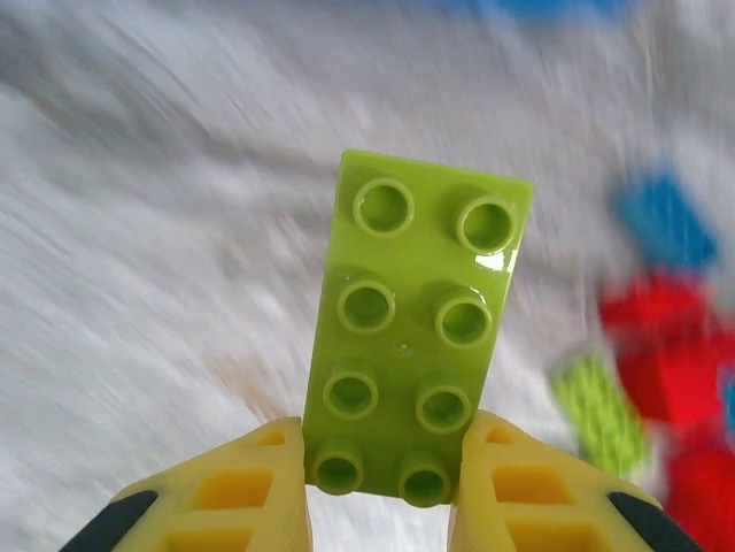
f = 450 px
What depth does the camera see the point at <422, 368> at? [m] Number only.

0.08

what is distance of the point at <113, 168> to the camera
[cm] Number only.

22

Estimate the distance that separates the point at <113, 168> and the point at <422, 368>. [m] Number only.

0.21

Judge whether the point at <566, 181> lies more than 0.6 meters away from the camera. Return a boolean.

false

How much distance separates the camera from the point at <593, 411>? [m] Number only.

0.24

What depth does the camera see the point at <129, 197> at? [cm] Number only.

22

